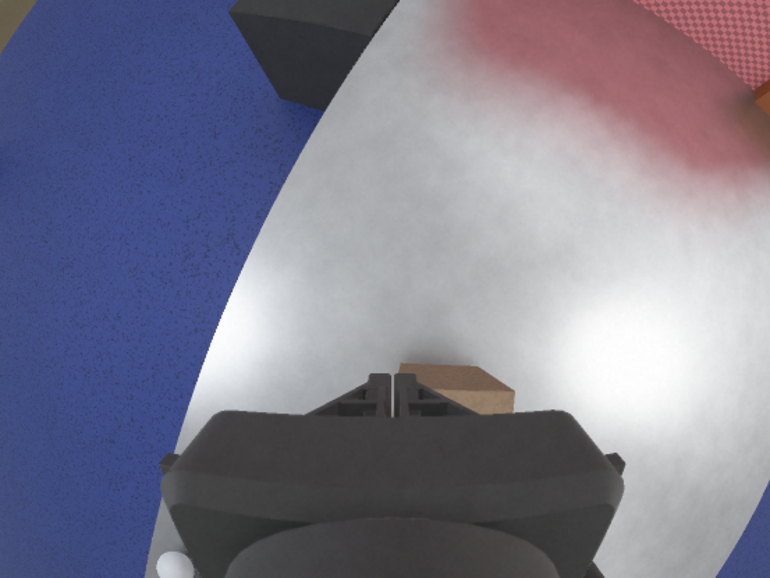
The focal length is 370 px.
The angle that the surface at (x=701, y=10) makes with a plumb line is 0°.
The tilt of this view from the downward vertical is 6°.
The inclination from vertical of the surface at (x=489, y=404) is 90°.
